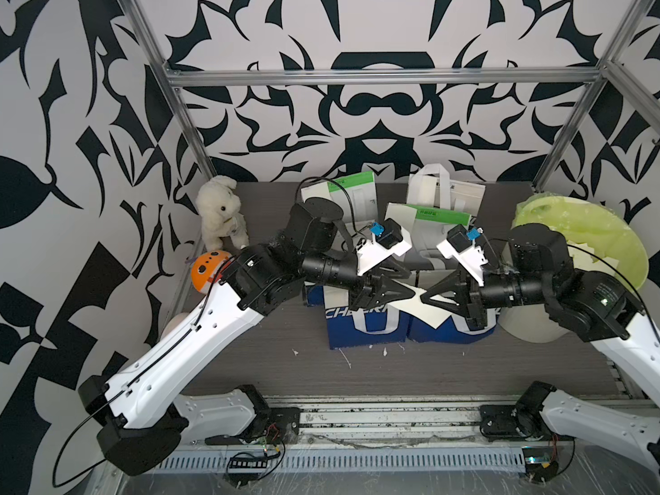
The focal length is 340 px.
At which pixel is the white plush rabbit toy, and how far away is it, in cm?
(220, 205), 92.9 cm
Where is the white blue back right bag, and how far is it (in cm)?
(430, 185), 89.4 cm
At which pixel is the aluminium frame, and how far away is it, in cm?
(593, 74), 95.9 cm
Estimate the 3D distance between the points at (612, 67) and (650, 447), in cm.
88.1
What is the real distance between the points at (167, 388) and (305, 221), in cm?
24.7
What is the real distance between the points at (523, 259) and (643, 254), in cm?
42.6
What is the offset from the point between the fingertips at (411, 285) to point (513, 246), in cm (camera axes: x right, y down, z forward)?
13.0, -7.1, -9.0
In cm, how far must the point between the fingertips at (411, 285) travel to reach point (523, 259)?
17.8
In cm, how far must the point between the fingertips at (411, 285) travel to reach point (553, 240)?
22.3
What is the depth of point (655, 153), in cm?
79.3
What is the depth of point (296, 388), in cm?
81.0
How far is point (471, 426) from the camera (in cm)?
76.6
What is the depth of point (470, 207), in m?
0.896
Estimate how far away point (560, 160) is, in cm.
117.6
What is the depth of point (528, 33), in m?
0.894
